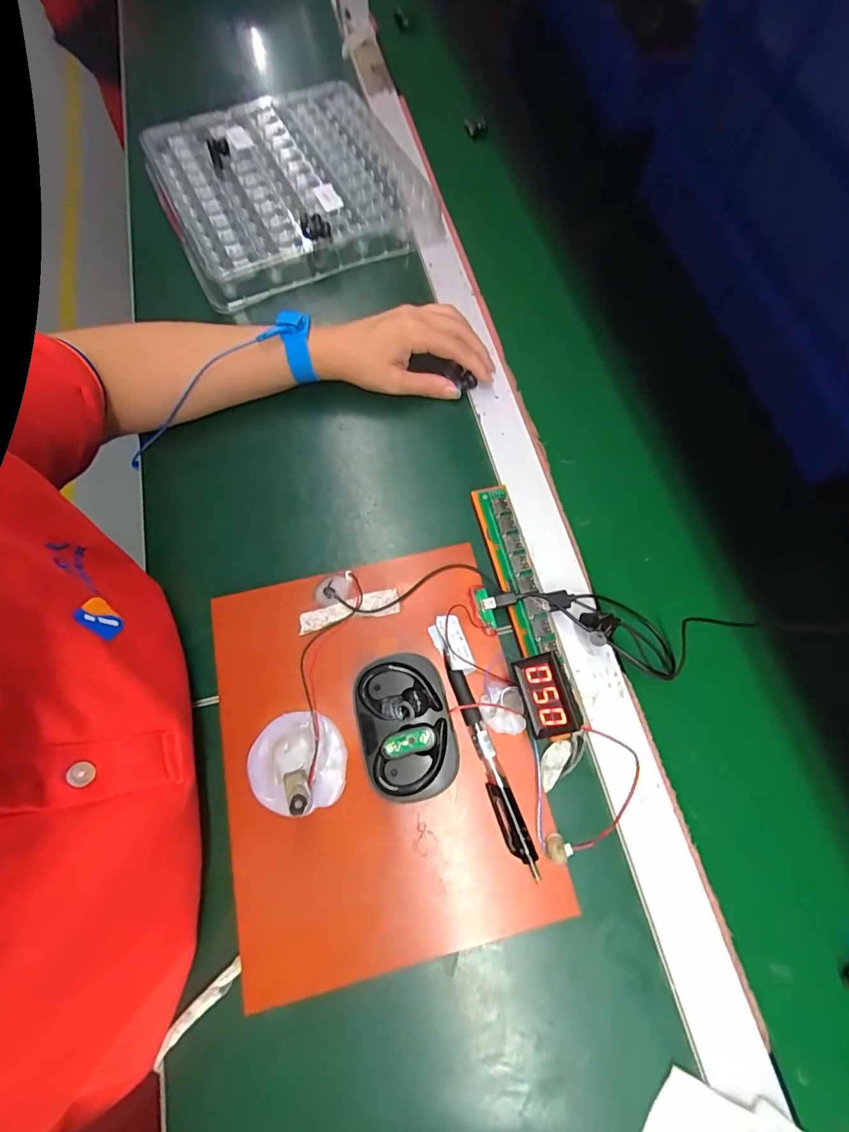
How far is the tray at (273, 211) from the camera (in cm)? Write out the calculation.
Edge pixels: (172, 229), (401, 147)
Real size ~ 26.1 cm
Size in pixels = sqrt((401 - 172)**2 + (229 - 147)**2) = 243 px
Focal length ~ 470 px
Depth = focal length * real size / size in pixels = 470 * 26.1 / 243 = 50.5 cm
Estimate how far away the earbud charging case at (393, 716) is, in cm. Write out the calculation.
Edge pixels: (387, 657), (423, 800)
Real size ~ 9.6 cm
Size in pixels = sqrt((423 - 387)**2 + (800 - 657)**2) = 147 px
Depth = focal length * real size / size in pixels = 470 * 9.6 / 147 = 30.7 cm
